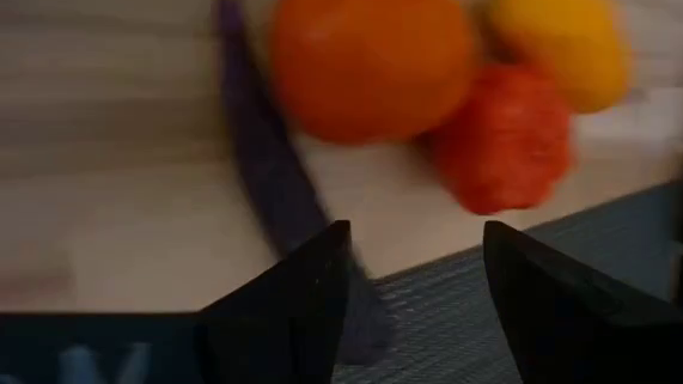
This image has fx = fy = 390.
Question: Quick one: is the dark purple eggplant @ x=266, y=157 leftward of the tool tip? (yes/no)
Answer: Yes

Question: Would the jaws have to travel up or down in the wrist-cam image to be aimed directly at the orange round fruit @ x=367, y=49? Tell me briefly.
Answer: Should be up.

Question: I need to line up with the orange round fruit @ x=367, y=49. How far sideways? In cm, please. Answer in a sentence.
Answer: It's 1.5 cm left.

Question: what depth is the dark purple eggplant @ x=266, y=157 at
In cm, please. Answer in a sentence.
Answer: I'd estimate 14.7 cm.

